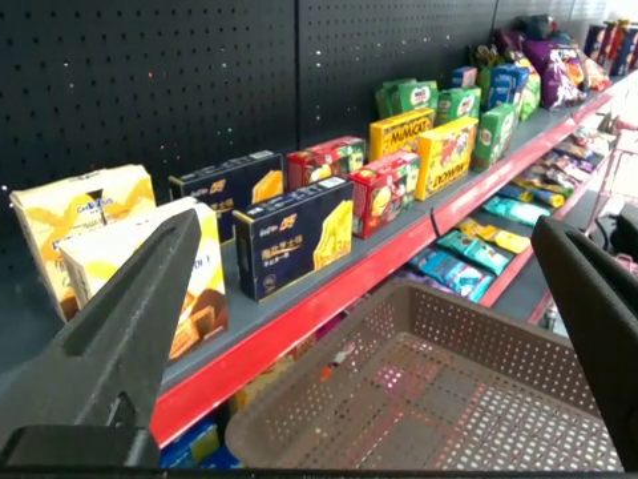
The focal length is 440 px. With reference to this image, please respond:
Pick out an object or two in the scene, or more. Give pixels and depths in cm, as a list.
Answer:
- cart basket (448, 398): 53.6 cm

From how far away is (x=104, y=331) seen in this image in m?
0.08

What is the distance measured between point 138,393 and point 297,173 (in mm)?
574

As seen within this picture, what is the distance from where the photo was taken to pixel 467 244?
4.217 ft

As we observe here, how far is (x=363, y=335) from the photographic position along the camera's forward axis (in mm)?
568

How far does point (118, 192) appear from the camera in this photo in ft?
1.43

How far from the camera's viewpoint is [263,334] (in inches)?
18.07

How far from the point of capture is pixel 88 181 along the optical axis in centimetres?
41.9

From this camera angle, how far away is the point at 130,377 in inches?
3.22

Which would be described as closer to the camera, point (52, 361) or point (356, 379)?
point (52, 361)

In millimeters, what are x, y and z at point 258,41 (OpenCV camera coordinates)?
(-92, -301, 666)

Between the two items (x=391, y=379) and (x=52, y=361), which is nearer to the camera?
(x=52, y=361)

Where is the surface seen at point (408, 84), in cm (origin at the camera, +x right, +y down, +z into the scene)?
(18.6, -32.1, 89.1)

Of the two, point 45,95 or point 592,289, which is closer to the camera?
point 592,289

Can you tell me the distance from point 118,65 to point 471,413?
0.60 m

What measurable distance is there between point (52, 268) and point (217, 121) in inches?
13.10

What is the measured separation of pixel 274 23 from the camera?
676 millimetres

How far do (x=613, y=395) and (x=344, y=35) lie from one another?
0.81m
